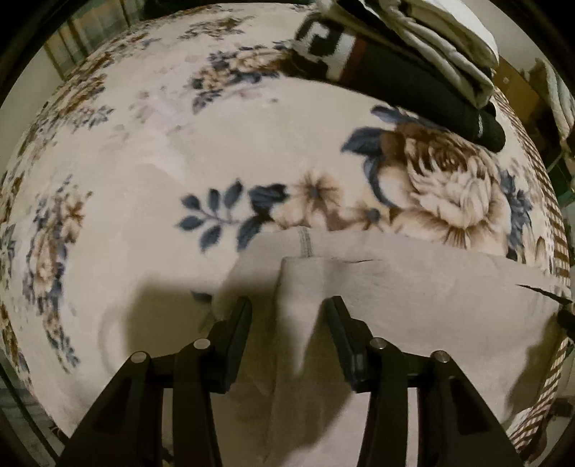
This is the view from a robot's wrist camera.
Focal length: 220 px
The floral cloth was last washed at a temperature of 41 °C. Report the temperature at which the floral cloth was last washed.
The floral cloth was last washed at 41 °C.
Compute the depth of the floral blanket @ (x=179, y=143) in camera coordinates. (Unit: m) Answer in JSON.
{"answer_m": 0.178}
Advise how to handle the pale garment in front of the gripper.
Pinch the fabric gently
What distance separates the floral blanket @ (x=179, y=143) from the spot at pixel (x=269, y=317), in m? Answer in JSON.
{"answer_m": 0.176}
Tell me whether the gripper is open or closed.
The gripper is open.
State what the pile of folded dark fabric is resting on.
The pile of folded dark fabric is on the floral cloth.
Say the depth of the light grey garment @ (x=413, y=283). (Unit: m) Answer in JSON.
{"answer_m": 0.132}
